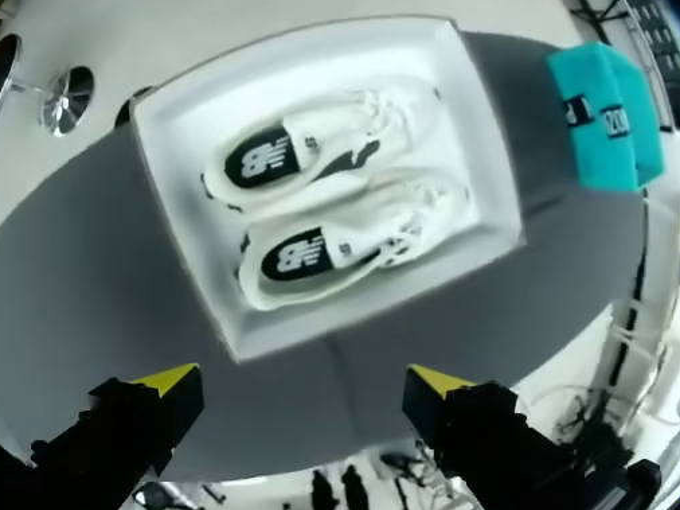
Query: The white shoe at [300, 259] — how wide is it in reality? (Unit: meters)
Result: 0.074 m.
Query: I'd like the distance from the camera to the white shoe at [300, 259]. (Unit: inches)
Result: 12.5 in.
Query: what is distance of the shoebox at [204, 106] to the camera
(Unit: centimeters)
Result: 29.6 cm.
